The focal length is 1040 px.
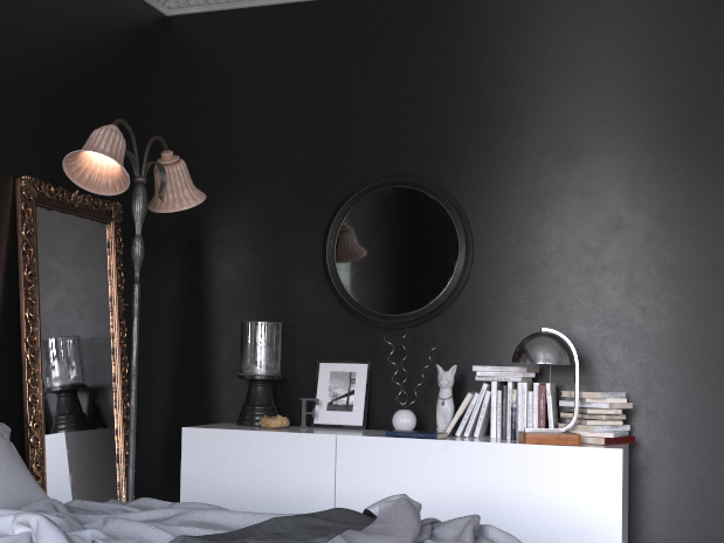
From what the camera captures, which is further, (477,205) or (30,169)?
(477,205)

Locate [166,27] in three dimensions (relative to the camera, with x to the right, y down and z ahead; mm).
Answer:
(-1288, -1604, 6830)

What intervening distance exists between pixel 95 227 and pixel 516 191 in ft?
7.96

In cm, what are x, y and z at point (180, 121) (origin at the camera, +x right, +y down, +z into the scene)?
(-118, -98, 674)

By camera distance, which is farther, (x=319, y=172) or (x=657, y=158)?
(x=319, y=172)

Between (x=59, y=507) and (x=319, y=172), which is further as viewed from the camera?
(x=319, y=172)

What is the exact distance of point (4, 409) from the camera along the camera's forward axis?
5.10 metres

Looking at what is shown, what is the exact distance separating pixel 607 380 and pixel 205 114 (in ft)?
9.84

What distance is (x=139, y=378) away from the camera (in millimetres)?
6421

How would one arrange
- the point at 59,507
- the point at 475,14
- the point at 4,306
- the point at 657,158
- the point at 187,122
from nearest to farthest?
the point at 59,507 → the point at 4,306 → the point at 657,158 → the point at 475,14 → the point at 187,122

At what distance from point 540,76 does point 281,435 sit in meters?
2.52

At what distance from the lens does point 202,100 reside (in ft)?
22.0

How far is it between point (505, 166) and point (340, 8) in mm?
1451

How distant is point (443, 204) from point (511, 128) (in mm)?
579

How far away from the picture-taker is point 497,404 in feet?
18.5

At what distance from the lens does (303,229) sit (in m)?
6.41

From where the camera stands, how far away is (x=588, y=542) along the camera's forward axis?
5.11 meters

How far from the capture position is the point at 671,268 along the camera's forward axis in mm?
5756

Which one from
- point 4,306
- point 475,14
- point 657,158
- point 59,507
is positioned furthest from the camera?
point 475,14

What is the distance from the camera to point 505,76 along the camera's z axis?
613cm

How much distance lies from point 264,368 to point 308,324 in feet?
1.38

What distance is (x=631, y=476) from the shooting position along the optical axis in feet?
18.7

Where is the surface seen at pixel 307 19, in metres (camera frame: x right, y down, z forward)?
(-0.35, -1.57, 6.53)
